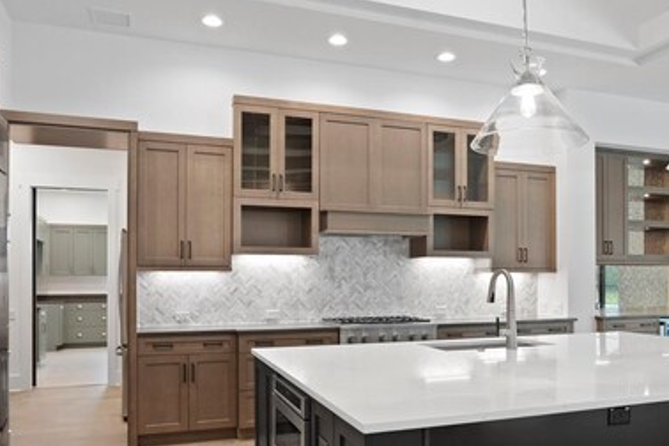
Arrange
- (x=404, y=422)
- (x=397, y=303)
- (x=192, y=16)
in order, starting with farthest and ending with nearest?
(x=397, y=303) > (x=192, y=16) > (x=404, y=422)

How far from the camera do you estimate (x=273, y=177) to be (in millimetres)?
4902

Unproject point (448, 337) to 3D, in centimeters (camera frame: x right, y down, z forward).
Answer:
(96, 96, 496)

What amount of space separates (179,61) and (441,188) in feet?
7.93

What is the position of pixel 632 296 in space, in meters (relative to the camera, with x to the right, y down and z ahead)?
(3.30, 0.81, 6.42)

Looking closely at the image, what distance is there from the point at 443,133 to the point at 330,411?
388 centimetres

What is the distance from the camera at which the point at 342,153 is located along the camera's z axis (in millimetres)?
5050

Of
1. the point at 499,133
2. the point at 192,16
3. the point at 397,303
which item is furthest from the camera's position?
the point at 397,303

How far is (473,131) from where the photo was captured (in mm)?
5451

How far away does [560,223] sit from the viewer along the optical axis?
19.1 ft

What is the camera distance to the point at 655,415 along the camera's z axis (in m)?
2.47

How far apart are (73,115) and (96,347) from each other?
5.81 meters

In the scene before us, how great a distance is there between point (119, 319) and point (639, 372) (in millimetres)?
5579

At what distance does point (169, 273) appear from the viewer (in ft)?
16.5

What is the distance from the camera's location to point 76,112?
487cm

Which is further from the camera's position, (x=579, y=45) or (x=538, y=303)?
(x=538, y=303)

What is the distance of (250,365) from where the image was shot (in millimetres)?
4584

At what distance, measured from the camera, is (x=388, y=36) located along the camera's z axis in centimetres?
482

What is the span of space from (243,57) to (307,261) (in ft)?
5.85

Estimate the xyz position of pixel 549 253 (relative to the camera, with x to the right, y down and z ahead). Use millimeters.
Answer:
(2109, 306, 5777)

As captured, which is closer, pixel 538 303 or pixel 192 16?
pixel 192 16

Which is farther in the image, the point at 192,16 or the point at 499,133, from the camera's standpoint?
the point at 192,16

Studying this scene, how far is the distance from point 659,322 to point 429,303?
2369mm
